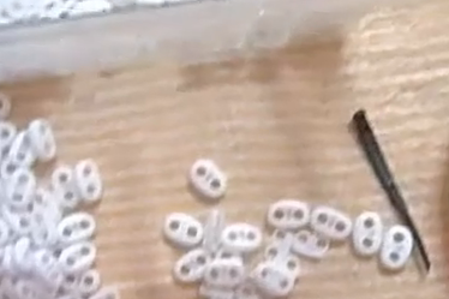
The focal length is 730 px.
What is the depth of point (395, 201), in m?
0.383
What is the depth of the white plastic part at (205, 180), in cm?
39.6
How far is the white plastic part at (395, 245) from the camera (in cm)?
38.4
